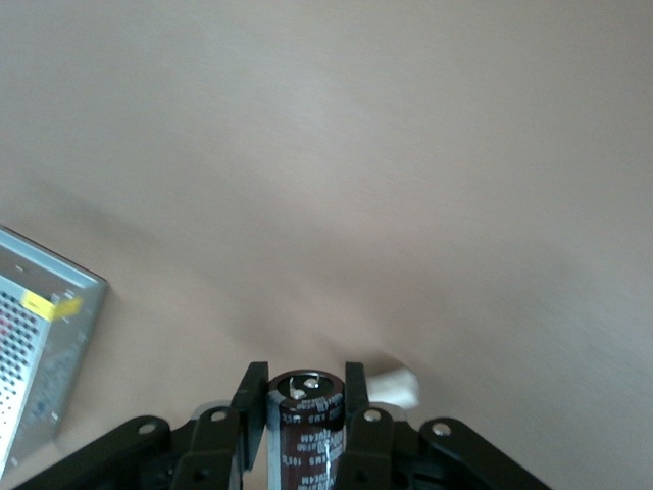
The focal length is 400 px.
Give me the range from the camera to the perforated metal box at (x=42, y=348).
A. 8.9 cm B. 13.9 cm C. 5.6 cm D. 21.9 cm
D
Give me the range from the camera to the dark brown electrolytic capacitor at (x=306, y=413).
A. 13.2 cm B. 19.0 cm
A
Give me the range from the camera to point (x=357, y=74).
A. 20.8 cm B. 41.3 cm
A
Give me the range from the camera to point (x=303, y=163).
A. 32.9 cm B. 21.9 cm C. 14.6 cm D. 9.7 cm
B
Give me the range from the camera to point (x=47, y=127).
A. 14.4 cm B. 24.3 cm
B
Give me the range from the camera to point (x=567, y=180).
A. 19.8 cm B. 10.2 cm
A
